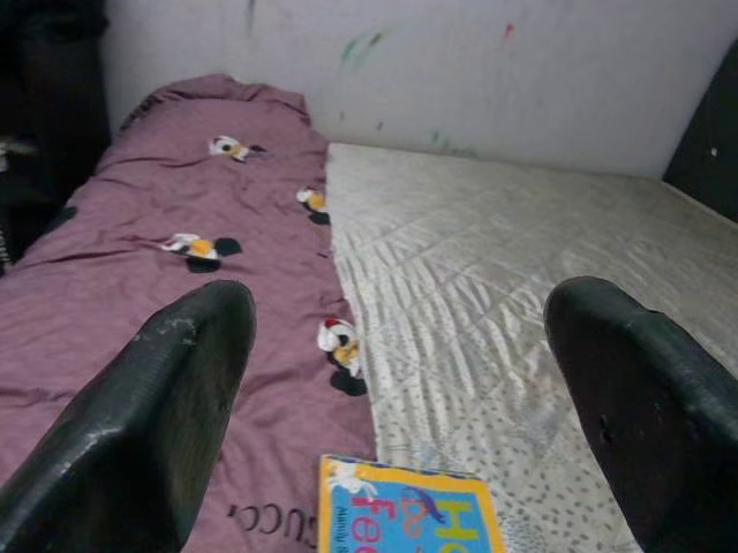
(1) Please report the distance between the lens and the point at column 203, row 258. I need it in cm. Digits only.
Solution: 76.5
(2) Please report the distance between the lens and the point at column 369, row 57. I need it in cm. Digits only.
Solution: 135.1
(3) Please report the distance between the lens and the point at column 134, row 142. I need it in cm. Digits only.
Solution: 106.0
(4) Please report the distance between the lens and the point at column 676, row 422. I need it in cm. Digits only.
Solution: 6.2
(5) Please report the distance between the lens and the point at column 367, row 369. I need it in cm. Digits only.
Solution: 63.8
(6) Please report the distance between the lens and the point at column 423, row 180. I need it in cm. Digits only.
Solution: 128.5
